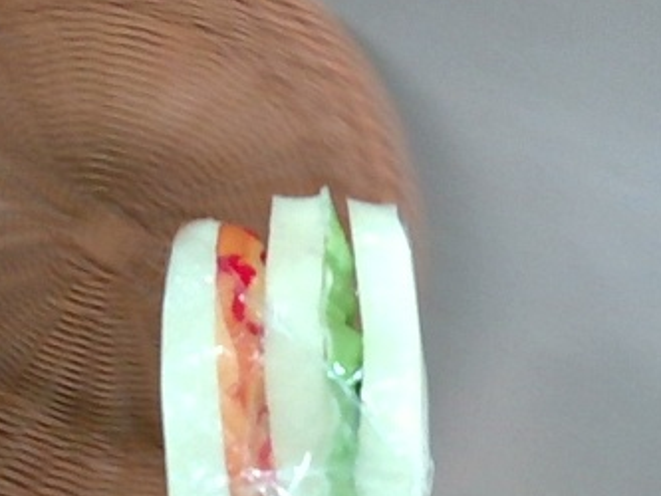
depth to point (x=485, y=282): 37.4 centimetres
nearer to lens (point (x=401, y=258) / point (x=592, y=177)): point (x=401, y=258)
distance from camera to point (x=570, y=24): 35.8 centimetres
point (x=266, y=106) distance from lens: 36.7 centimetres
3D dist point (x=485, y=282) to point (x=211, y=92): 15.8 centimetres
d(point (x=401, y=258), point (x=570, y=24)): 27.2 centimetres
